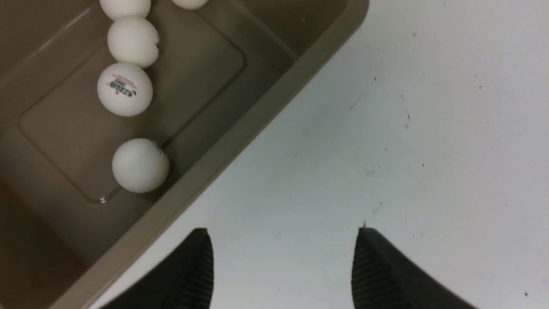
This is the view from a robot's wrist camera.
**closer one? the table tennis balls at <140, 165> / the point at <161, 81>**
the table tennis balls at <140, 165>

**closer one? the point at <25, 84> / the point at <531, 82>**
the point at <25, 84>

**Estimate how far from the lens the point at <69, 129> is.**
312 mm

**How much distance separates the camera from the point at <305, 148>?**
333 mm

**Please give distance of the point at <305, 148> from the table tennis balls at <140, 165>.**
135 mm

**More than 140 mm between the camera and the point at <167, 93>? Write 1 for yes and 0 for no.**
1

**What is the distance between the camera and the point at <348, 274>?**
309 mm

